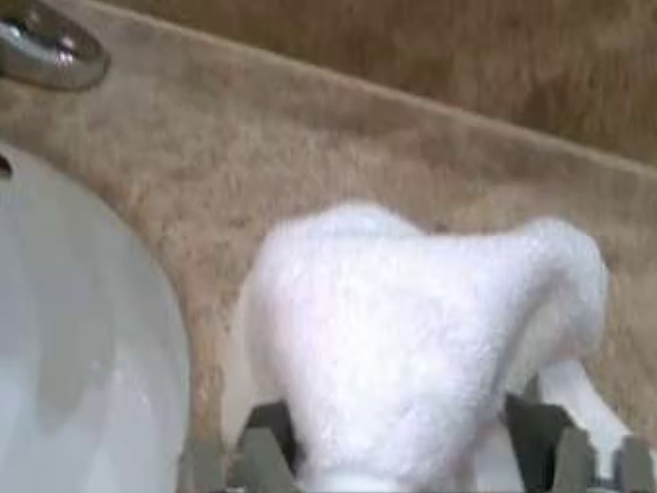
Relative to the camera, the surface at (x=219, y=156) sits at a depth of 375 millimeters.
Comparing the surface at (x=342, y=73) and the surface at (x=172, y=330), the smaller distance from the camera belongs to the surface at (x=172, y=330).
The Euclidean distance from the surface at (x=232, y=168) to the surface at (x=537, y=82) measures 185 millimeters.
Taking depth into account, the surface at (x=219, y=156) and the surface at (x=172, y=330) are 100 millimeters apart.
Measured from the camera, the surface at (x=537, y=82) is 368 millimeters away.
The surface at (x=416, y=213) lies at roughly 350 millimeters from the camera.
